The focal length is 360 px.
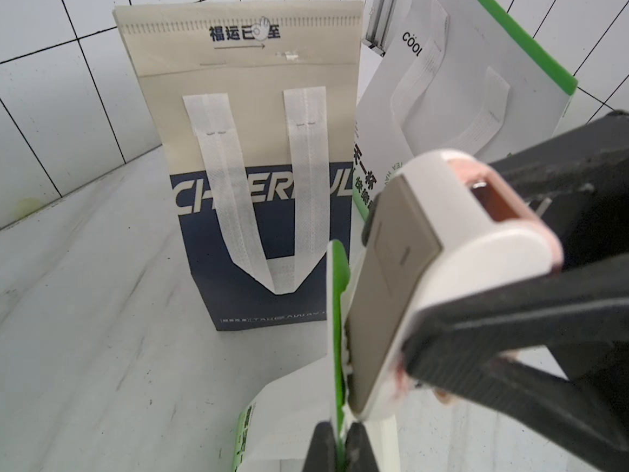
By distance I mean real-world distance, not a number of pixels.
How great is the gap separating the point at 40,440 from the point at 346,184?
0.976ft

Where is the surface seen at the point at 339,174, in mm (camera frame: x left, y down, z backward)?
(-19, -40, -252)

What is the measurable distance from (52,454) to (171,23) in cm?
30.5

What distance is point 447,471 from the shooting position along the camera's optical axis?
12.65 inches

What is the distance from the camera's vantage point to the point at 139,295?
36.2 cm

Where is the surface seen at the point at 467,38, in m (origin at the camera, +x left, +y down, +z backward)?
(-0.120, -0.144, -0.278)

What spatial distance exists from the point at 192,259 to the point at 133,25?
0.136 m

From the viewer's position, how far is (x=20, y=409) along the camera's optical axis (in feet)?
0.991

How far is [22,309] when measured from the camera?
0.341 meters

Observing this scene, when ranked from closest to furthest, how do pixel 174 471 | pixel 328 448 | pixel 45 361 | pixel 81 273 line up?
pixel 328 448 < pixel 174 471 < pixel 45 361 < pixel 81 273

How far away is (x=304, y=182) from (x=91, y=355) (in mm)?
242

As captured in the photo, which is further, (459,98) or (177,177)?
(459,98)

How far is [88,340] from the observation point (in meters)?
0.335

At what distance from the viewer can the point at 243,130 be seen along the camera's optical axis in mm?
225

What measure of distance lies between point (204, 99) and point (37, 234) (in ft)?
0.927

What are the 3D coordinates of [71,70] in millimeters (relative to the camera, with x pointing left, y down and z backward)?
(229, -147, -359)

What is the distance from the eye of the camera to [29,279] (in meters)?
0.355

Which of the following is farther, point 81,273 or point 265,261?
point 81,273

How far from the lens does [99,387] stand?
318 mm

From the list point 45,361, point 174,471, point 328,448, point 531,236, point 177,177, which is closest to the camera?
point 531,236

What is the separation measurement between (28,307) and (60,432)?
4.34 inches

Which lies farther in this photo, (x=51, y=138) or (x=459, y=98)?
(x=51, y=138)

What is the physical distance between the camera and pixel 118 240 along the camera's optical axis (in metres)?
0.389
